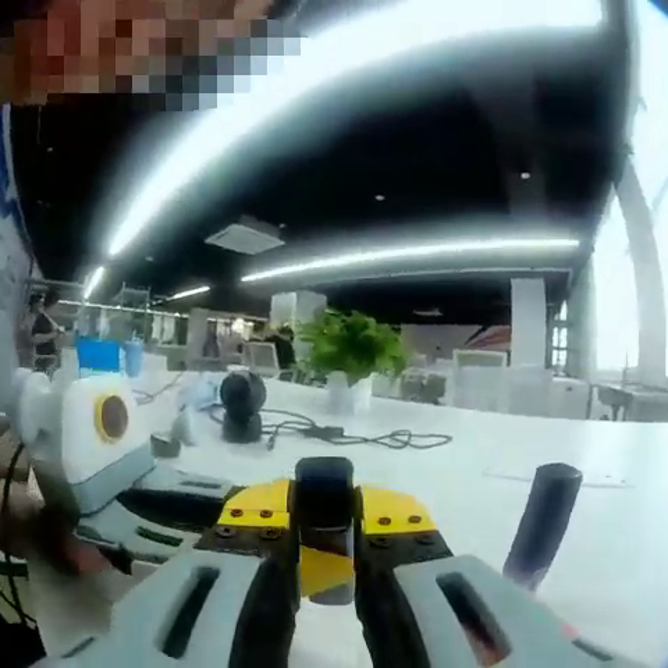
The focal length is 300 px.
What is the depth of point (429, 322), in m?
5.277
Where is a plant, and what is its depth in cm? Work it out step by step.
Location: (354, 344)
Opposite edges: (347, 315), (359, 379)
Apparent size = sqrt((359 - 347)^2 + (379 - 315)^2) = 65 px
Physical size ≈ 19.7 cm
Distance from the camera = focal length * physical size / apparent size = 300 * 19.7 / 65 = 90.9 cm
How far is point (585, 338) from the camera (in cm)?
333.3
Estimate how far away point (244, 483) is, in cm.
36.7
